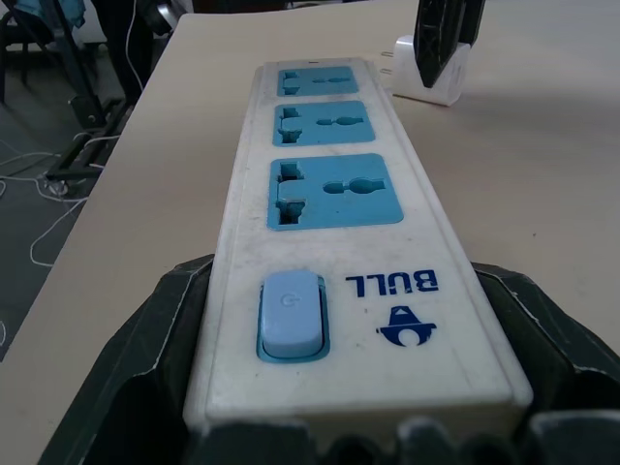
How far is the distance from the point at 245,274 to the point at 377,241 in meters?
0.03

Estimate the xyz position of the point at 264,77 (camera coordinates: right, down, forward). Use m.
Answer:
(-0.018, -0.068, 0.167)

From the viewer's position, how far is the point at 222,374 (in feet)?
0.20

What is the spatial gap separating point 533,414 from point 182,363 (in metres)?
0.06

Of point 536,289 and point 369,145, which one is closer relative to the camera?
point 536,289

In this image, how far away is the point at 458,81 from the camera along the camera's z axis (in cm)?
24.0

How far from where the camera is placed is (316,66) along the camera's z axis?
0.569 feet

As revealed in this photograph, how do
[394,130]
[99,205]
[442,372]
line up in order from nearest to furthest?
[442,372]
[394,130]
[99,205]

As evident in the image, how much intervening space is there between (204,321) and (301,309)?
1.8cm

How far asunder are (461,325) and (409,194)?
0.04m

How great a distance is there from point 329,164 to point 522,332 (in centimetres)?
6.4

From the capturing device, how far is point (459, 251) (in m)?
0.08

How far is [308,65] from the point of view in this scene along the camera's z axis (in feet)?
0.58

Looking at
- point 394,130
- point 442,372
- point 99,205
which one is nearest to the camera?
point 442,372

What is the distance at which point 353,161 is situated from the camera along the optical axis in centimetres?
10.9

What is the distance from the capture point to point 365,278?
0.242ft

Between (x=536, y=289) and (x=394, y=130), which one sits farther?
(x=394, y=130)

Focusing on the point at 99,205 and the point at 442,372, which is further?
the point at 99,205

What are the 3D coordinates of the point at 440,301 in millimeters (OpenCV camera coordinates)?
(24, 13, 69)

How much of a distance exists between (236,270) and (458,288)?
0.04 m

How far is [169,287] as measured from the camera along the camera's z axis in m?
0.07

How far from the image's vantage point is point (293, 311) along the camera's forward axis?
66 mm

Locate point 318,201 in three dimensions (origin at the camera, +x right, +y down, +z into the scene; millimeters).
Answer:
(3, -8, 95)
